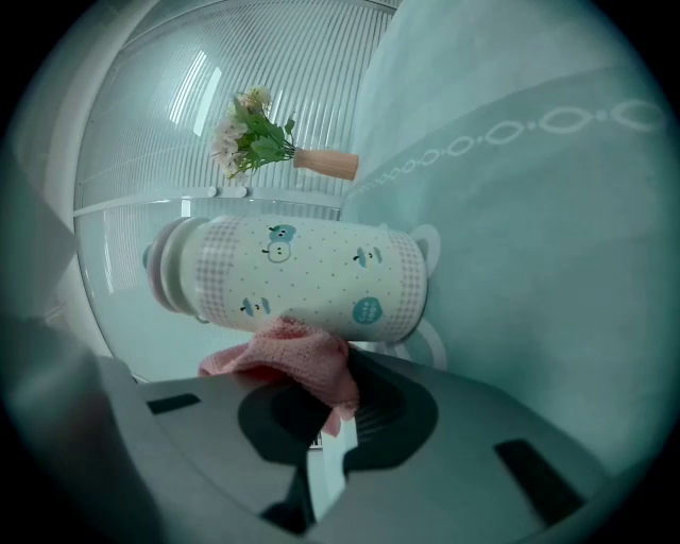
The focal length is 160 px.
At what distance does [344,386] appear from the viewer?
81 mm

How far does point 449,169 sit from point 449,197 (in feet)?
0.06

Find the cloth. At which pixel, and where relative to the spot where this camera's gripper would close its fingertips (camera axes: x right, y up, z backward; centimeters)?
(303, 356), offset (-1.2, 1.2, 3.6)

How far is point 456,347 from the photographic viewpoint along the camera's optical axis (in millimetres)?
62

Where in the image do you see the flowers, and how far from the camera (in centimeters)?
(256,133), 20.1 centimeters

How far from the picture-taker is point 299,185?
0.41 metres

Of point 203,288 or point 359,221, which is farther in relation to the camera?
point 359,221

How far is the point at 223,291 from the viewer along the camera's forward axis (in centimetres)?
8.0

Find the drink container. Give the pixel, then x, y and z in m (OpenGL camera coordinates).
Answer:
[299, 279], at (-0.025, -0.005, -0.088)

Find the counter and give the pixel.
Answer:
(531, 214)

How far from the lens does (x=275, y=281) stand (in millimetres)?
86

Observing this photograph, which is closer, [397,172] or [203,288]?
[203,288]

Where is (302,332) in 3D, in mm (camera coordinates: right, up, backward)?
(-22, -33, -83)

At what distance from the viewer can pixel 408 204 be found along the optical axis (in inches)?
4.50

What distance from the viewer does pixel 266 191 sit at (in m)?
0.40

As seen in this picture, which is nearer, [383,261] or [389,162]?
[383,261]

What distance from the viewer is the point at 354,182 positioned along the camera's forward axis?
0.31m

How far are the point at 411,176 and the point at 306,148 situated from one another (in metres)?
0.42

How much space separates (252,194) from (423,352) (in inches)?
19.92

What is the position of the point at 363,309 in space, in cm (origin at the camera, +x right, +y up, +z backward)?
(1.3, -2.3, -9.4)

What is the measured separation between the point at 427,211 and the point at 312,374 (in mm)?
115
